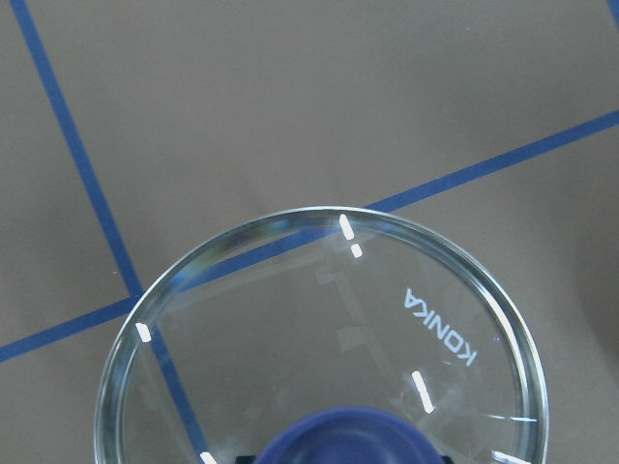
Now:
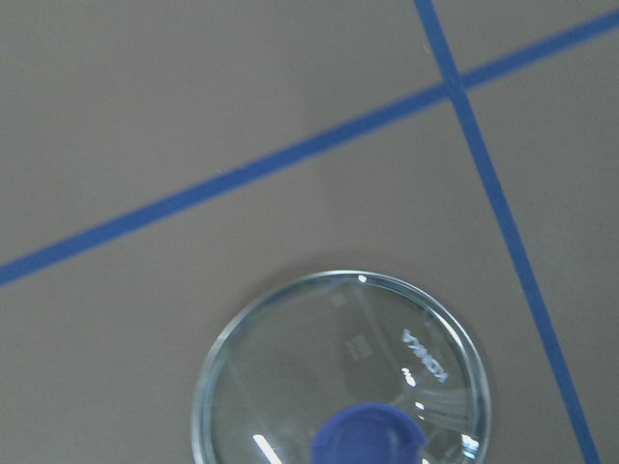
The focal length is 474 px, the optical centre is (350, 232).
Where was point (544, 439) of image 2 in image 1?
out of view
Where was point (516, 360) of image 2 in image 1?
out of view
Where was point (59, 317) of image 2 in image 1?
out of view
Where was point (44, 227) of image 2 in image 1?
out of view
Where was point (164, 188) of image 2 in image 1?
out of view
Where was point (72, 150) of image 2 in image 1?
out of view
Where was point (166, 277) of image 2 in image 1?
out of view
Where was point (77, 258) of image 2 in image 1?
out of view
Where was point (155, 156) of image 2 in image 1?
out of view
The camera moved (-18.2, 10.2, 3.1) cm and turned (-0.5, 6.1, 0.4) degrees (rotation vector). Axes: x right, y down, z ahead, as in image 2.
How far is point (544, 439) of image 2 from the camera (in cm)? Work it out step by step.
Same point in image 1: out of view, so can't triangulate
Depth ≈ 30.2 cm
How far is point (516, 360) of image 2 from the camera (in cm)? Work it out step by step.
Same point in image 1: out of view, so can't triangulate
Depth ≈ 30.1 cm
